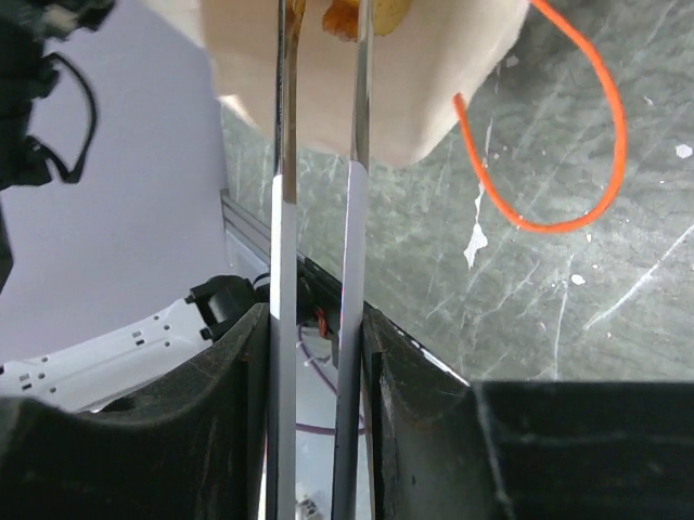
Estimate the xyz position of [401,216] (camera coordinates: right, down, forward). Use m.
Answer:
(0.049, -0.040, 0.424)

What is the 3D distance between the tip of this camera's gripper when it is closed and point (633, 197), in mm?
201

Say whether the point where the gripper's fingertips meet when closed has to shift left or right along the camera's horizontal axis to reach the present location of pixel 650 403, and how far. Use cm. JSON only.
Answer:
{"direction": "right", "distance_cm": 3.0}

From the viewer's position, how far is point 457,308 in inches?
15.57

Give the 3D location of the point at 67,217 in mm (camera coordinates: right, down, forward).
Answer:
(-406, -62, 671)

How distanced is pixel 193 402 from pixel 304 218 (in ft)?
1.68

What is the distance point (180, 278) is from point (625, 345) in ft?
2.31

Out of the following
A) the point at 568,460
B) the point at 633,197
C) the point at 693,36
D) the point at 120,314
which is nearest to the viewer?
the point at 568,460

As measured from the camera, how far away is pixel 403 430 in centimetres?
7.0

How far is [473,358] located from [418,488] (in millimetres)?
351

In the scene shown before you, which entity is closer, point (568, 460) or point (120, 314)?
point (568, 460)

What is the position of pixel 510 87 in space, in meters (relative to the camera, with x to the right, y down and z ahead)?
(0.103, -0.110, 0.298)

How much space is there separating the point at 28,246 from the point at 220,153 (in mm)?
312

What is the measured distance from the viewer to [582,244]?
28.6 centimetres

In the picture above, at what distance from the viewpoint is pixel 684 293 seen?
24.7cm

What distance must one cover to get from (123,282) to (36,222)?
6.22 inches

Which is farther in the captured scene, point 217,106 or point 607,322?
point 217,106

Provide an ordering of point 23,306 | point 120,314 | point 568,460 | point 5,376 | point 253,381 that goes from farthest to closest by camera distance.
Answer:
point 120,314, point 23,306, point 5,376, point 253,381, point 568,460

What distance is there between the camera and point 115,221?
714 millimetres

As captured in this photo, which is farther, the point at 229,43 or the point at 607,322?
the point at 607,322

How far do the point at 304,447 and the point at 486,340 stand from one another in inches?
19.94

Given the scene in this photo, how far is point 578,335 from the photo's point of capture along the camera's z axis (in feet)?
1.00

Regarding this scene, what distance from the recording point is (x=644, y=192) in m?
0.25

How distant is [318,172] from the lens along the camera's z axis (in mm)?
523

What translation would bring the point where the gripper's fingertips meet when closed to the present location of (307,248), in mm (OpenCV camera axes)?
(-42, -33, 444)

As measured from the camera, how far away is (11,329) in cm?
68.1

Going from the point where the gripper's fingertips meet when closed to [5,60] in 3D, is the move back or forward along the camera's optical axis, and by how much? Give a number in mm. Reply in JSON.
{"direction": "forward", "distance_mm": 59}
